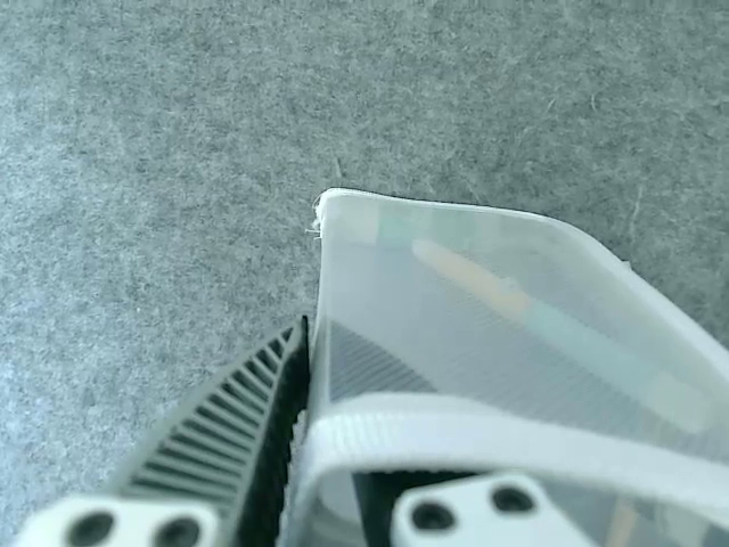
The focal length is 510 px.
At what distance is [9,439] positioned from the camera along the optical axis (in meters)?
0.266

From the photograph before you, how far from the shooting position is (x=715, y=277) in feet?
0.955

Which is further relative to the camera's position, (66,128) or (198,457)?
(66,128)

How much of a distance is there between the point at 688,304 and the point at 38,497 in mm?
360

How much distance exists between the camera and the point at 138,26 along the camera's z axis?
318 millimetres

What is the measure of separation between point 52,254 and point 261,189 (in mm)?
120

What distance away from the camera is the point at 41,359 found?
27.5 centimetres

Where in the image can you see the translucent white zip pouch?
(478, 331)

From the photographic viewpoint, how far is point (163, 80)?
1.020ft

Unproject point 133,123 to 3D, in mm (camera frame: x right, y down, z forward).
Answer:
(-135, -89, 305)

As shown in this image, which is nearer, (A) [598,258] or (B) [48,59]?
(A) [598,258]

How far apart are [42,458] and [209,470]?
235 mm

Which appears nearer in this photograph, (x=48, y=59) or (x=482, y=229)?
(x=482, y=229)

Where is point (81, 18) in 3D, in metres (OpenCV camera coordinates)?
(-0.175, -0.159, 0.319)

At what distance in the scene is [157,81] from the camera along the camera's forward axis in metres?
0.311

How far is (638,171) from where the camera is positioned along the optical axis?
0.996ft

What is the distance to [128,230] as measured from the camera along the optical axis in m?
0.290

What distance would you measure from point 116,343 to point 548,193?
25.5 centimetres
